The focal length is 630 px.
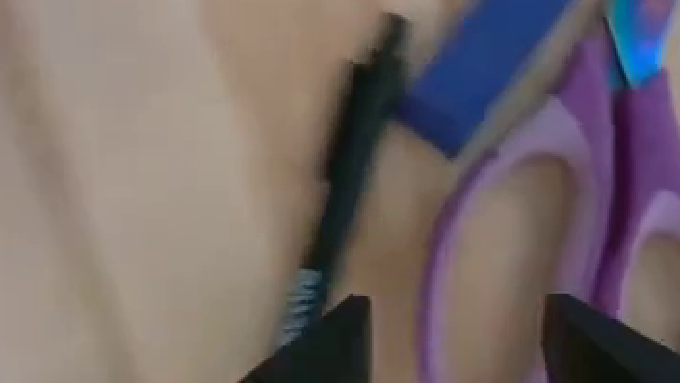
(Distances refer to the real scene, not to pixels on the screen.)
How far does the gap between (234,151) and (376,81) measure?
4.0cm

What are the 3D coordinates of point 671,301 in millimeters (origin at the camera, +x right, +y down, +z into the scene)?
(81, 27, 144)

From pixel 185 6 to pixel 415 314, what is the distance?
9.7cm

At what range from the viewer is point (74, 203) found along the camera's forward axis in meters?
0.17

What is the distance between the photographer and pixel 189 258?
0.524 ft

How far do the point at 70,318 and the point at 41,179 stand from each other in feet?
0.12

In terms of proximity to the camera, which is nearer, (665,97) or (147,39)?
(665,97)

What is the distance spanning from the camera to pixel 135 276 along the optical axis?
161 mm

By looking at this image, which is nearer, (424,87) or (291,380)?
(291,380)

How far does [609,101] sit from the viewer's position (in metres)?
0.15

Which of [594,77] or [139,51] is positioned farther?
[139,51]

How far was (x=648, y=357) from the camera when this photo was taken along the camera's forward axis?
0.07 metres

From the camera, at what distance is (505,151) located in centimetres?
14.9

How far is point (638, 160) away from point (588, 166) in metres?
0.01

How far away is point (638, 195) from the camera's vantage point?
14.1 centimetres

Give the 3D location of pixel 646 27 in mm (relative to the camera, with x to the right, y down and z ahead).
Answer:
(75, -40, 147)

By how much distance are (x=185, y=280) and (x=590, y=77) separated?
111mm

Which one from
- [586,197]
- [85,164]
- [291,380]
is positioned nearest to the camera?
[291,380]

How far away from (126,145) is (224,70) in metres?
0.03

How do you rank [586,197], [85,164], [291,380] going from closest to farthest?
[291,380] → [586,197] → [85,164]

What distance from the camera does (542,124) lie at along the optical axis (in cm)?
14.7

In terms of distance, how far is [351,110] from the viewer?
15.4 centimetres

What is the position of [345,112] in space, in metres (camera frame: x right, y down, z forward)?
(0.002, -0.019, 0.156)
